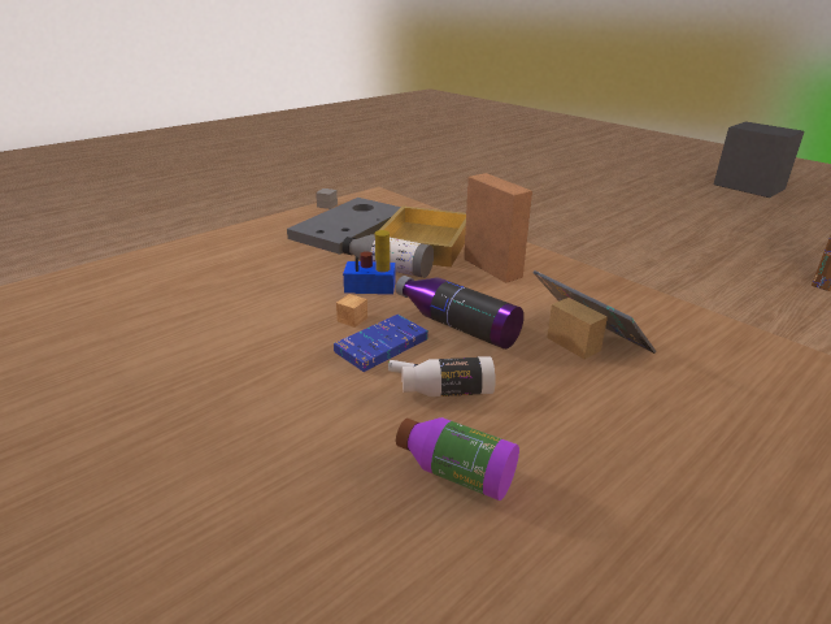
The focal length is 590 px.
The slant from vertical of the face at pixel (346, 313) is 1°.
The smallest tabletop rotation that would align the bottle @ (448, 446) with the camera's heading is 62°.
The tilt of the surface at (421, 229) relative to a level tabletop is 2°.
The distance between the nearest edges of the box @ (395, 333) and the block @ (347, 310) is 3.1 cm.
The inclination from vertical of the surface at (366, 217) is 84°.
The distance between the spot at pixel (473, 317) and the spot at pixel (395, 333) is 10.6 cm.
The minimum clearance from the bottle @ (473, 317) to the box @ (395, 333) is 2.5 cm.
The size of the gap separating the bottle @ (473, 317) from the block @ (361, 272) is 2.8 cm.
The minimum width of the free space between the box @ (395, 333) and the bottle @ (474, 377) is 5.5 cm.
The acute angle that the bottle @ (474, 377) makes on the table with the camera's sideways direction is 6°.
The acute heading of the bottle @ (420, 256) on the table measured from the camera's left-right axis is 25°.
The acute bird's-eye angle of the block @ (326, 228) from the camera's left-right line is 57°.
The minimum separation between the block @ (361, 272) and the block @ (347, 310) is 6.0 cm.
